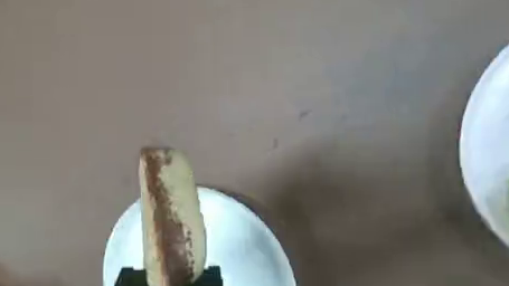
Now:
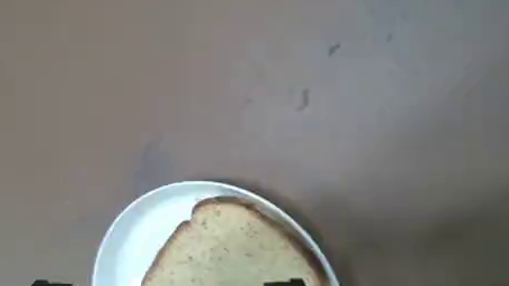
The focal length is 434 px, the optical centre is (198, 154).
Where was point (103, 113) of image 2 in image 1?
[116, 114]
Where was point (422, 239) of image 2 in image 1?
[332, 262]
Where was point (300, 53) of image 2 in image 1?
[277, 110]
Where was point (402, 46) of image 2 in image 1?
[349, 125]
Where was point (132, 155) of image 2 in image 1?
[134, 153]
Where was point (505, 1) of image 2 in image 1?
[423, 113]
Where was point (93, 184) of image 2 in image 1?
[98, 168]
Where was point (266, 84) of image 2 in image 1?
[248, 126]
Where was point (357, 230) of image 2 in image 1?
[290, 247]
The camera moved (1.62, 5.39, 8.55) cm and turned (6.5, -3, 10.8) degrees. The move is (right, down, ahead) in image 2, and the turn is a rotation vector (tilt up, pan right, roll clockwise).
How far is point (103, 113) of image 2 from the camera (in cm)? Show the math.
In image 1: (116, 114)
Lens distortion: small
With the camera's turn undone = (116, 114) rotated by (-6.5, 3, -10.8) degrees = (138, 177)
Parallax in y = 177 - 113 = 64 px
Pixels from centre = 177 - 154 = 23 px
Depth = (focal length · move down - pixels from centre · move ahead) / parallax = (434 · 5.39 - 23 · 8.55) / 64 = (2339.26 - 196.65) / 64 = 2142.61 / 64 = 33.5 cm
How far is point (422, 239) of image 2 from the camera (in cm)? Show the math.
In image 1: (332, 262)
Lens distortion: small
With the camera's turn undone = (332, 262) rotated by (-6.5, 3, -10.8) degrees = (386, 287)
Parallax in y = 287 - 239 = 48 px
Pixels from centre = 287 - 154 = 133 px
Depth = (focal length · move down - pixels from centre · move ahead) / parallax = (434 · 5.39 - 133 · 8.55) / 48 = (2339.26 - 1137.15) / 48 = 1202.11 / 48 = 25.0 cm
